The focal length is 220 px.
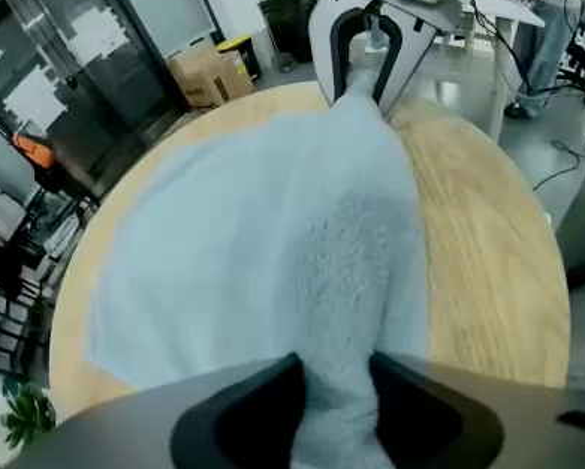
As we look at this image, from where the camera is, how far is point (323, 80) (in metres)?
0.179

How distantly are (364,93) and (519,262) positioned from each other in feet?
0.594

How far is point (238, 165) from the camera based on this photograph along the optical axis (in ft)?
0.673

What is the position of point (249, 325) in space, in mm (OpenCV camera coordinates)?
(-27, 54, 130)

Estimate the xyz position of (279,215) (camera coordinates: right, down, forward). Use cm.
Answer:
(-0.9, -1.3, 15.5)

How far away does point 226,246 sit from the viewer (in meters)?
0.160

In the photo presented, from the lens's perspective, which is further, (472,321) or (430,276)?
(430,276)

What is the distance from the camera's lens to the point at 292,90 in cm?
32.1

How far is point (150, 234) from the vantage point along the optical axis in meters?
0.227

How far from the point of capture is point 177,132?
15.20 inches

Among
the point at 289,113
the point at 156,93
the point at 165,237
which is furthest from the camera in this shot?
the point at 156,93

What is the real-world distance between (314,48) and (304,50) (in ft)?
9.318

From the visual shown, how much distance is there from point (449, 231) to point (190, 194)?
23.5cm

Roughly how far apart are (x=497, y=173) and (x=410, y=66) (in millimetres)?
115

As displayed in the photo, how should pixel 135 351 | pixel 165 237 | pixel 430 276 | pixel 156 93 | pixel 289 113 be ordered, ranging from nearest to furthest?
pixel 430 276
pixel 135 351
pixel 165 237
pixel 289 113
pixel 156 93

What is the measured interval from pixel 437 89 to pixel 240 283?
81.03 inches

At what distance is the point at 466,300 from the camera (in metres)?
0.102

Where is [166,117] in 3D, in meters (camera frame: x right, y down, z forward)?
(-1.504, -1.361, 2.394)

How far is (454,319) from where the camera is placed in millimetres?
100

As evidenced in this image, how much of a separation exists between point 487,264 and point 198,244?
201 millimetres

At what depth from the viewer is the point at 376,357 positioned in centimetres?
8.5

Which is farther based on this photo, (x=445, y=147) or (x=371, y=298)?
(x=445, y=147)

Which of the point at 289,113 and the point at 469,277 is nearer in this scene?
the point at 469,277
